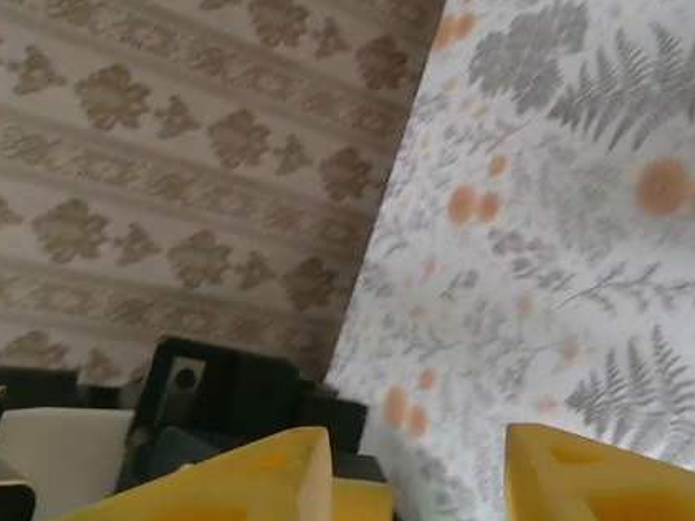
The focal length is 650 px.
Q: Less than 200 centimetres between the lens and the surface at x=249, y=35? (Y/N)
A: Y
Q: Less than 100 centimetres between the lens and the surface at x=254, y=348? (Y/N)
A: Y
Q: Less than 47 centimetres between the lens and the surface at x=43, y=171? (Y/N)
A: N
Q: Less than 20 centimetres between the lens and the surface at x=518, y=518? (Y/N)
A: Y
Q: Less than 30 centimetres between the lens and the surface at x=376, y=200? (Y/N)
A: N
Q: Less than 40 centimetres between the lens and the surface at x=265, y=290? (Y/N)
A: N
